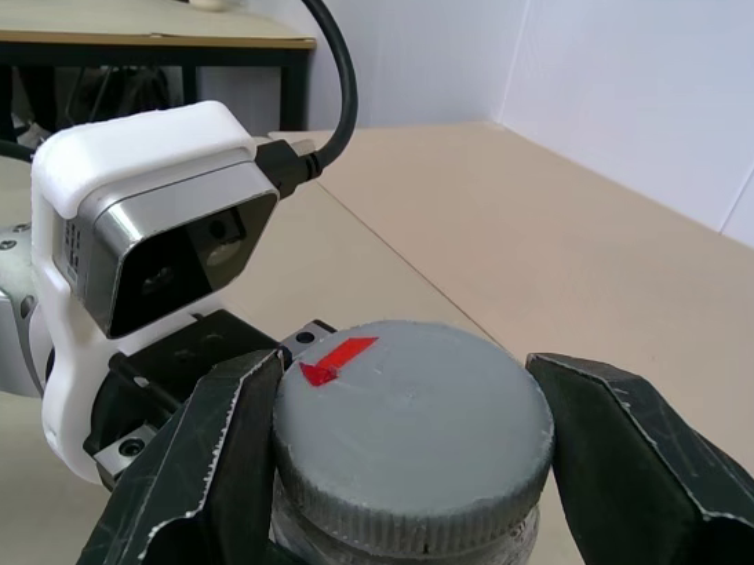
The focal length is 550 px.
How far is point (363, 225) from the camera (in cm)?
53.0
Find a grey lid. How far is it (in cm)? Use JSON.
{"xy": [408, 430], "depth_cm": 8.8}
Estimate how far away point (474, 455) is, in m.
0.084
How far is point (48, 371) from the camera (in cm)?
17.0
